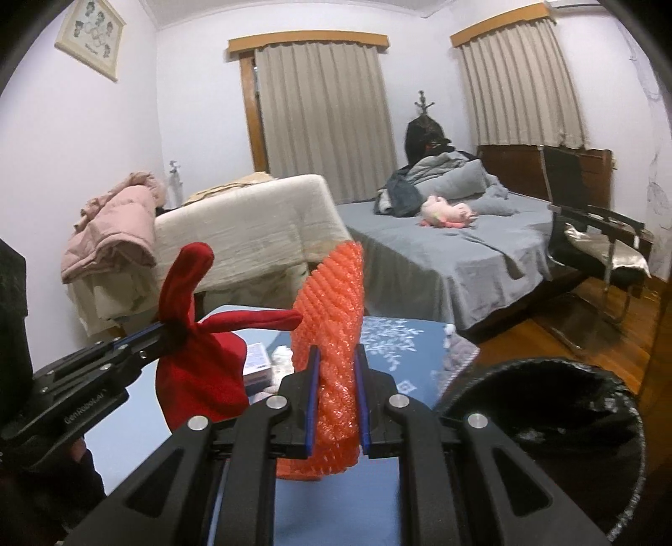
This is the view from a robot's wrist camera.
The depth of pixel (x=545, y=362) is 276 millimetres.
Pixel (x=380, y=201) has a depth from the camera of 1762 millimetres.
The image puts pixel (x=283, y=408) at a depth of 75 millimetres.
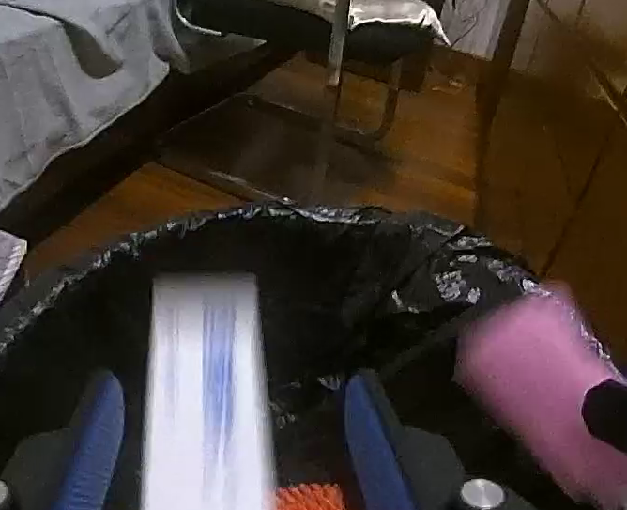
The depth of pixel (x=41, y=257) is 1021 millimetres.
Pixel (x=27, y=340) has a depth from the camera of 236 millimetres.
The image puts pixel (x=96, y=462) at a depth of 93 millimetres.
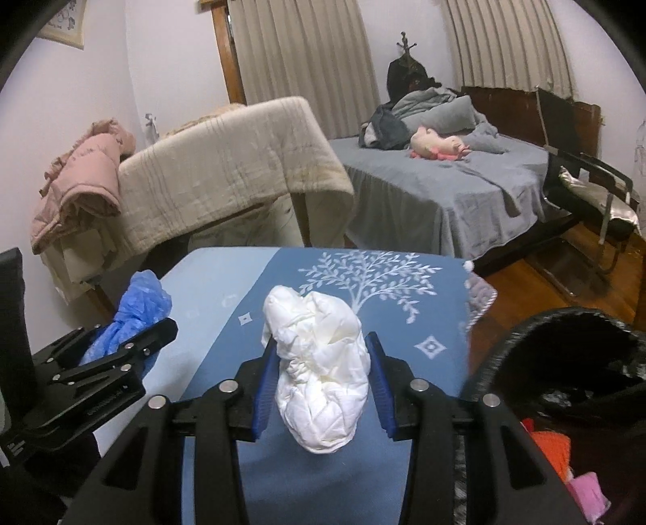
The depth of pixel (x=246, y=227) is 1842 millimetres.
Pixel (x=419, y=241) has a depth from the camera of 822 millimetres.
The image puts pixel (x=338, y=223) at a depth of 705 millimetres.
